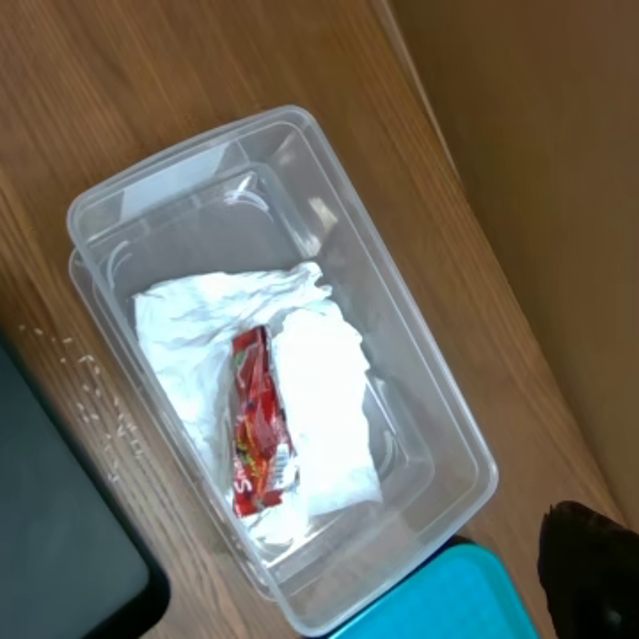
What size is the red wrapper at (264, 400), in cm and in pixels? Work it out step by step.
Actual size ≈ 13.0 cm
Opposite edges: (264, 327), (264, 508)
Size in the image = 508 − 327 = 181 px
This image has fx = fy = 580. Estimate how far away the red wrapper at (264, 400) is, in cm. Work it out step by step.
Distance = focal length × actual size / size in the image = 580 × 13.0 / 181 = 41.7 cm
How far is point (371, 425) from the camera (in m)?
0.49
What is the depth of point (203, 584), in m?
0.45
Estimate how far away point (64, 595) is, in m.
0.41
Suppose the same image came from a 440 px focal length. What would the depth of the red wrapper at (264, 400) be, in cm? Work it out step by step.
Distance = focal length × actual size / size in the image = 440 × 13.0 / 181 = 31.6 cm
